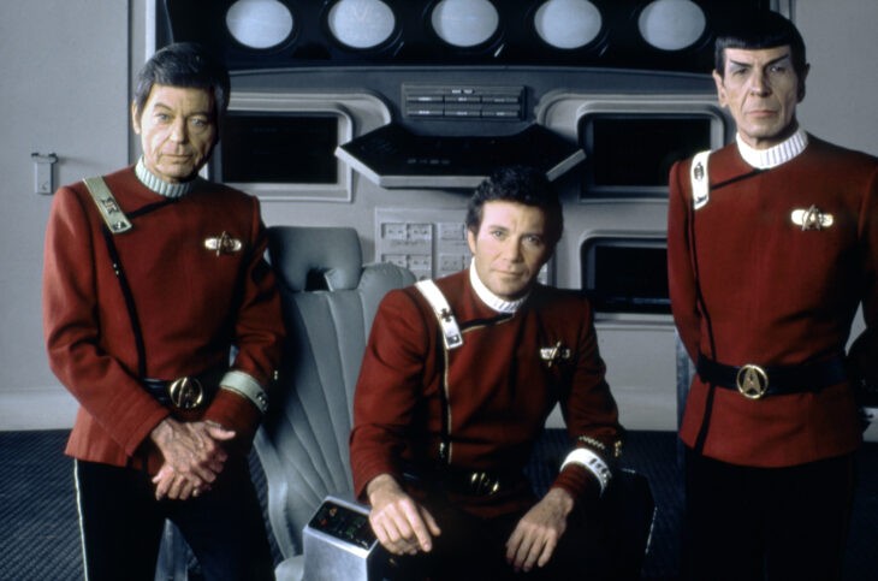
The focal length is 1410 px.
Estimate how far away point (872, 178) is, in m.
2.668
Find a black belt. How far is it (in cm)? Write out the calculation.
Position in the image: (772, 377)
Edge pixels: (699, 375), (847, 377)
Size in the image = √((847 - 699)² + (377 - 375)²) = 148 px
Actual size ≈ 28.3 cm
Depth = focal length · actual size / size in the image = 1410 · 28.3 / 148 = 269.6 cm
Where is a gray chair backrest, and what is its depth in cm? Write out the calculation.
Position in the image: (318, 371)
Edge pixels: (291, 556), (337, 229)
Size in the image = √((337 - 291)² + (556 - 229)²) = 330 px
Actual size ≈ 69.3 cm
Depth = focal length · actual size / size in the image = 1410 · 69.3 / 330 = 296.1 cm
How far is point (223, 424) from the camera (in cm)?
271.7
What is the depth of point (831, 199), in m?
2.680
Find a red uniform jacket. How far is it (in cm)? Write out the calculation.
Position in the image: (166, 309)
Edge pixels: (108, 463), (197, 184)
Size in the image = √((197 - 108)² + (463 - 184)²) = 293 px
Actual size ≈ 56.0 cm
Depth = focal length · actual size / size in the image = 1410 · 56.0 / 293 = 269.5 cm
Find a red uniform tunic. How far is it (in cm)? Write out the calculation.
Position in the image: (773, 294)
Edge pixels: (764, 464), (812, 137)
Size in the image = √((812 - 764)² + (464 - 137)²) = 331 px
Actual size ≈ 63.5 cm
Depth = focal length · actual size / size in the image = 1410 · 63.5 / 331 = 270.5 cm
